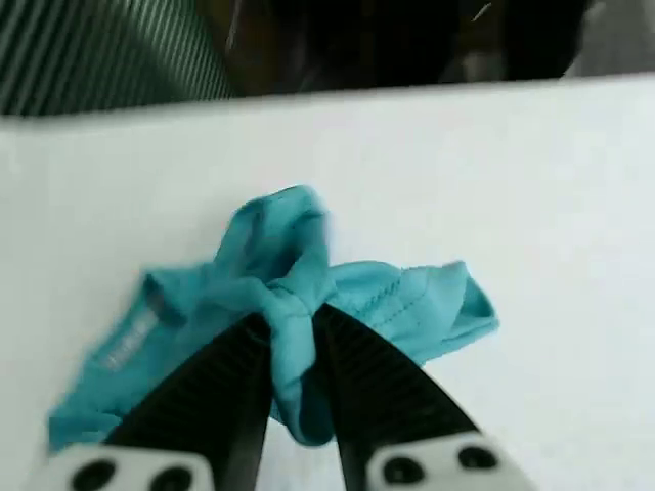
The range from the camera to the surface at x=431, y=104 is 39.8cm.
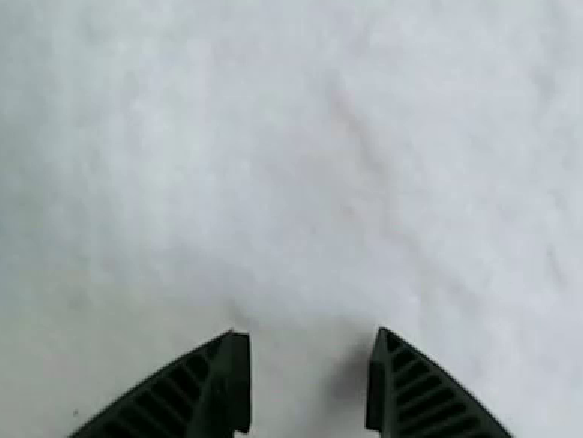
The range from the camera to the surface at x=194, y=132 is 13.1cm.
